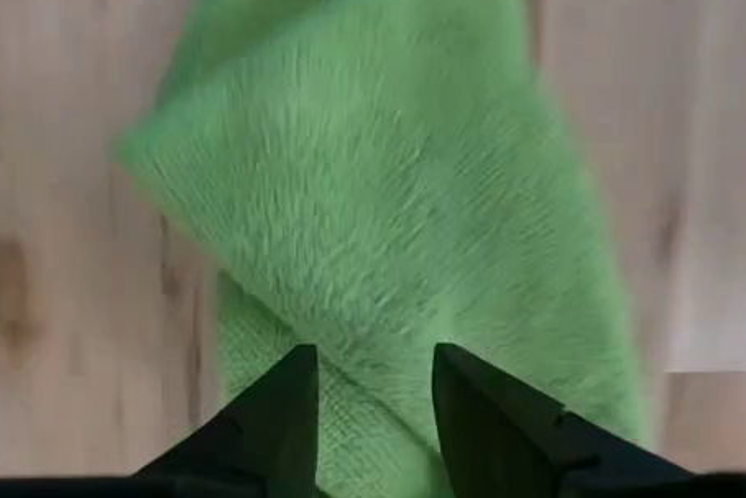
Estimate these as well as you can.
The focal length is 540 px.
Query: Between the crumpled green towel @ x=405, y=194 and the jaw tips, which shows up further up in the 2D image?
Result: The crumpled green towel @ x=405, y=194 is further up in the 2D image.
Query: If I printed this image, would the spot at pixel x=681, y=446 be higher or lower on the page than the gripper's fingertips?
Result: In the image, the spot at pixel x=681, y=446 appears lower than the gripper's fingertips.
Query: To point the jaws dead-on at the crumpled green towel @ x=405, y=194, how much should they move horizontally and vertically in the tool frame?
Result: The offset is 0.3 inches right and 1.1 inches up.
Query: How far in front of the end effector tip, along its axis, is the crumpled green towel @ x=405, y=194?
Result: 1.3 inches or so.
